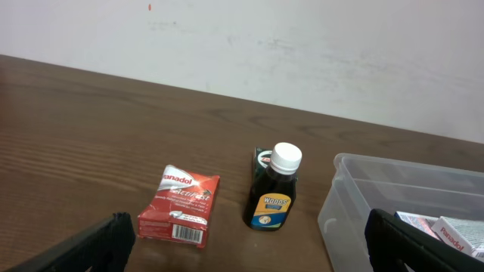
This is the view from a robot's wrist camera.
Question: Am I, at my fingertips, closer than 10 in to the red-and-white Panadol box at pixel (174, 218)? Return a boolean.
Answer: True

Question: Am I, at my fingertips, closer than 8 in to the container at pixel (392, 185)? Return a boolean.
Answer: False

Question: Am I, at my fingertips, closer than 3 in to the dark bottle? Return a boolean.
Answer: False

